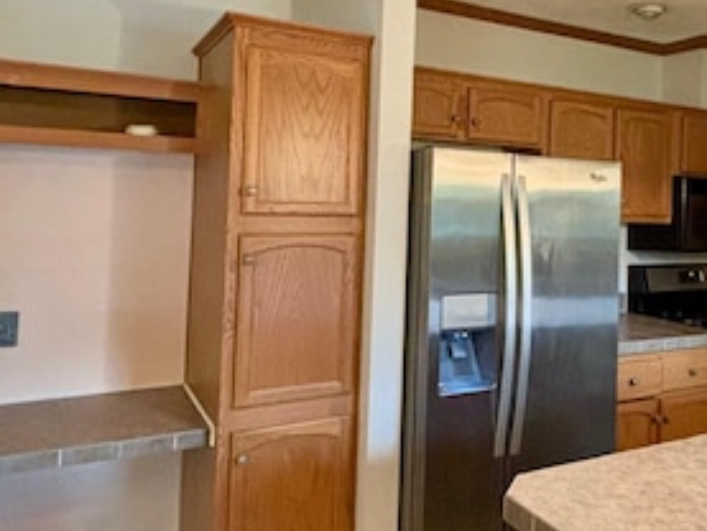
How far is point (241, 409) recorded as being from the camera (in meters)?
2.23

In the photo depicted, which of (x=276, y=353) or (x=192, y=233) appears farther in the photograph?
(x=192, y=233)

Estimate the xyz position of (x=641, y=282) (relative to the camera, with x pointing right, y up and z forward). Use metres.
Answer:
(1.68, -0.09, 3.67)

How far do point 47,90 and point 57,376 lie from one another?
3.32 feet

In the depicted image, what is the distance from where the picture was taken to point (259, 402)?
2.25m

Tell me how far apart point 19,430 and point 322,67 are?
146 centimetres

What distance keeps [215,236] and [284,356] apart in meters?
0.45

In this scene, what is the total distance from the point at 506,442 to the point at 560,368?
0.33 m

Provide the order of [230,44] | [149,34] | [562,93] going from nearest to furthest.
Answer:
[230,44]
[149,34]
[562,93]

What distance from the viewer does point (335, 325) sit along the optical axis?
2315 mm

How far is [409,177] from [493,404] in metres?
0.86

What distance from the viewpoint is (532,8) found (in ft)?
10.2

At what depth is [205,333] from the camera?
2.43 metres

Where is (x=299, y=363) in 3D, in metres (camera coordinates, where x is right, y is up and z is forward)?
(-0.15, -0.30, 2.28)

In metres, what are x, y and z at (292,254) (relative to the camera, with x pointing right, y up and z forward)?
(-0.18, 0.05, 2.23)

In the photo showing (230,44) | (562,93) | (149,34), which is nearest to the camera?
(230,44)

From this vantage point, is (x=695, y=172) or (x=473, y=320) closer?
(x=473, y=320)

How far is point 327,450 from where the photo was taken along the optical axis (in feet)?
7.75

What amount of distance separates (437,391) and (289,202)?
2.68 feet

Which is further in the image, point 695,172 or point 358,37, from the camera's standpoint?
point 695,172

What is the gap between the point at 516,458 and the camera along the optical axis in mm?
2456

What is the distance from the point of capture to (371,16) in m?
2.26

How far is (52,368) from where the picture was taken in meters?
2.60
